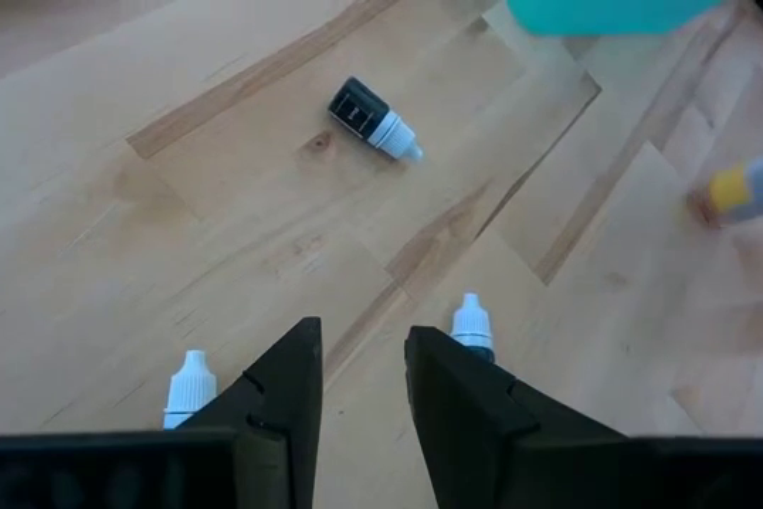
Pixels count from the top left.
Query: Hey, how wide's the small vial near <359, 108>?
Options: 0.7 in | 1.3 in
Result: 0.7 in
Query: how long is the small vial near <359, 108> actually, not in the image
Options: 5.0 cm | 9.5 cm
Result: 5.0 cm
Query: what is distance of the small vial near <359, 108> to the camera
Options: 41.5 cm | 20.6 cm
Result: 20.6 cm
